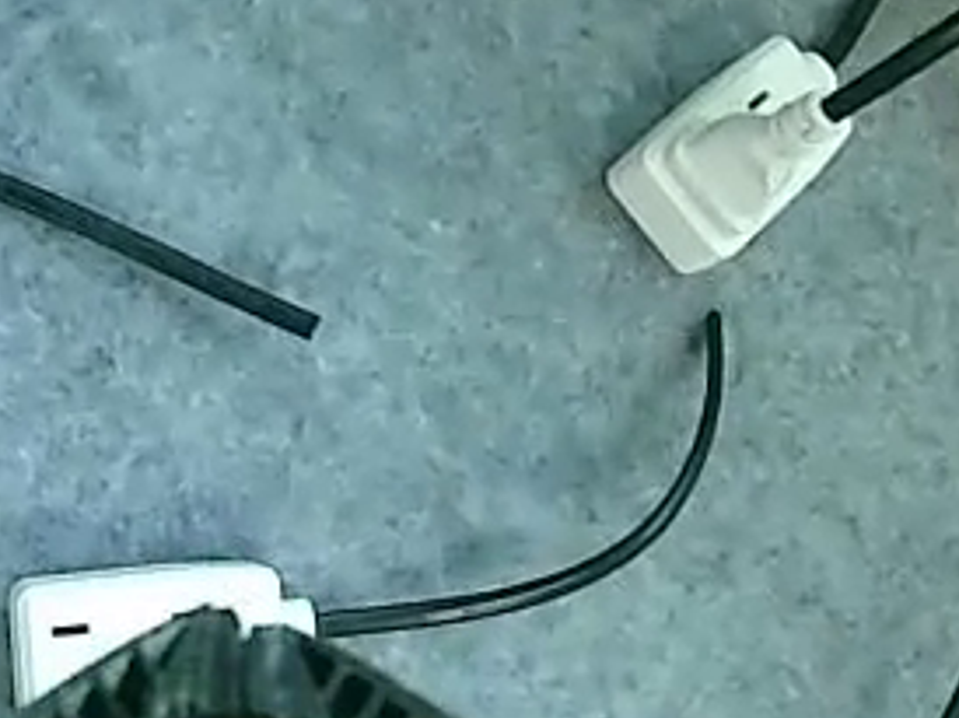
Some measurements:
[request] Test: the small white plug at pixel (743,145) width greater than 1.3 centimeters? (Y/N)
[reply] Y
[request] Find the distance between the small white plug at pixel (743,145) and the camera. Use cm. Number only.
[reply] 35.9
[request] Give me the longest visible dimension of the small white plug at pixel (743,145). Use cm. Number only.
[reply] 6.0
